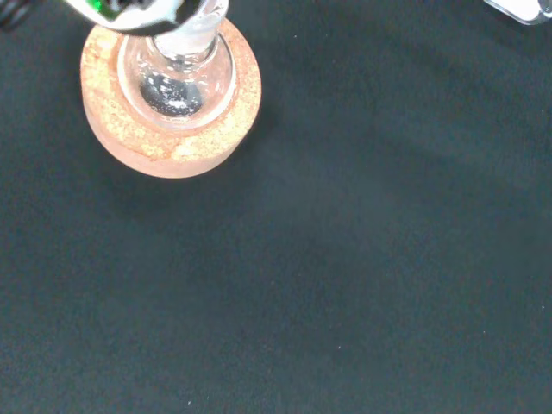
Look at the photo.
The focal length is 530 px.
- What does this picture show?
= It shows a clear glass vessel resting on a cork ring on a dark surface, seen from above.
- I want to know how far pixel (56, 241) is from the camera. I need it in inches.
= 9.2
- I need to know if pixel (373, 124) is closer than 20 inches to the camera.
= Yes.
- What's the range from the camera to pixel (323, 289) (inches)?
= 10.5
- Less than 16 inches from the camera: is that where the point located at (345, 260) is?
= Yes.
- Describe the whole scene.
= A clear glass vessel sits on a round cork ring near the top left, on a dark, plain surface. Part of a white and black object with a green glow covers the top of the glass at the edge of the view. Most of the surface is empty, apart from a small piece of something pale at the top right corner.
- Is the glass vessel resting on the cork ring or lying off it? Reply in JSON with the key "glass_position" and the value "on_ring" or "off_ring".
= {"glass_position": "on_ring"}
